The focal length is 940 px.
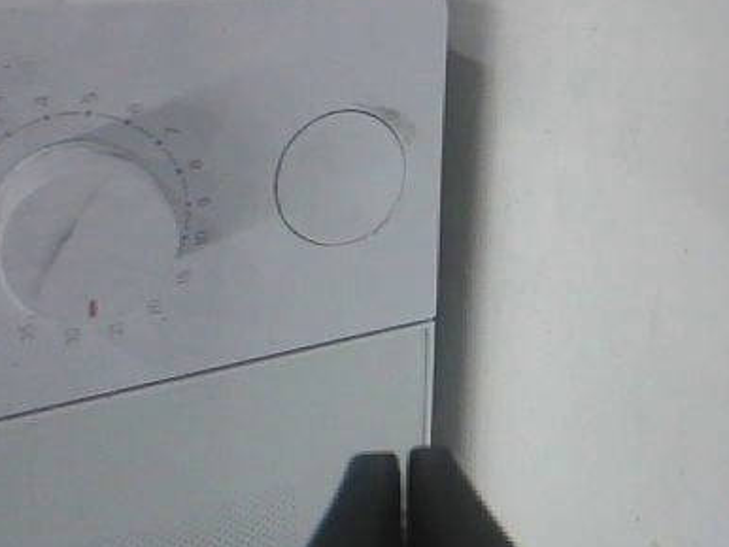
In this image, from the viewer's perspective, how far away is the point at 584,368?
0.738 feet

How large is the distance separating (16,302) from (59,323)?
1.7 centimetres

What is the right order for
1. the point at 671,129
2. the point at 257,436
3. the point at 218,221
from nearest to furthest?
1. the point at 671,129
2. the point at 218,221
3. the point at 257,436

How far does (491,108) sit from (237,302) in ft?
0.28

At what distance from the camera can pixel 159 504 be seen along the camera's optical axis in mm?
253

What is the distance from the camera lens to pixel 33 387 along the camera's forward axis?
22.4 centimetres

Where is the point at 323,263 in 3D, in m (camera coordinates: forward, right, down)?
(0.241, -0.010, -0.003)

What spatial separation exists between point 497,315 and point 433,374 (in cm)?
2.8

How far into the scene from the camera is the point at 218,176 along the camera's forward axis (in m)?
0.22

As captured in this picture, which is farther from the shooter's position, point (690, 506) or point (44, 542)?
point (44, 542)

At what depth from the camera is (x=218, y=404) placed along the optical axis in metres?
0.25

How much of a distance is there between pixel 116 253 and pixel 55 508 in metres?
0.08

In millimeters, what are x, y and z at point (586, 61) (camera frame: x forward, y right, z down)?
(213, 50, -48)

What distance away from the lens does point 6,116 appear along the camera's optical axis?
0.20 m

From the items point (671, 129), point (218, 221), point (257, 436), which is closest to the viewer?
point (671, 129)

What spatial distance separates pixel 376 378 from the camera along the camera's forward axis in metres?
0.26

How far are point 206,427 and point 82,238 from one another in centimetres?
7.2

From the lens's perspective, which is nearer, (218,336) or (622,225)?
(622,225)

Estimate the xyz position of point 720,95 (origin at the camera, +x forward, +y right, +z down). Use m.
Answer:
(0.177, 0.067, -0.034)

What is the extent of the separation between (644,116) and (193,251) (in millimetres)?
107

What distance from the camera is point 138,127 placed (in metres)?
0.21

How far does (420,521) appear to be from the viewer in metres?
0.10

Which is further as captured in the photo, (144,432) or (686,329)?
(144,432)
